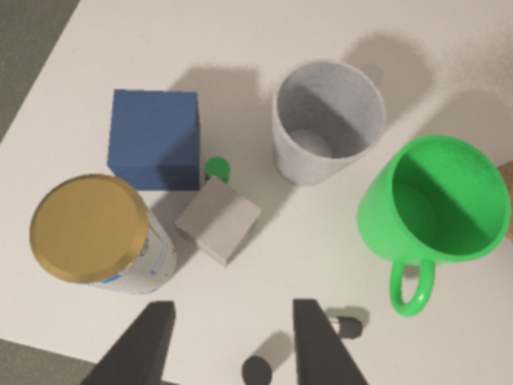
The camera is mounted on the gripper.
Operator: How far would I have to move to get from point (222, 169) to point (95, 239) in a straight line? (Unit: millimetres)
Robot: 145
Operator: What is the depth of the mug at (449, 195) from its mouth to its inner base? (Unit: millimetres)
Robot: 77
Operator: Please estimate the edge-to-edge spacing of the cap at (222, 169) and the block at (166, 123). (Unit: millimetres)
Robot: 5
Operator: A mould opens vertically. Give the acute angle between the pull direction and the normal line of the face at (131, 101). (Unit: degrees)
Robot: 0
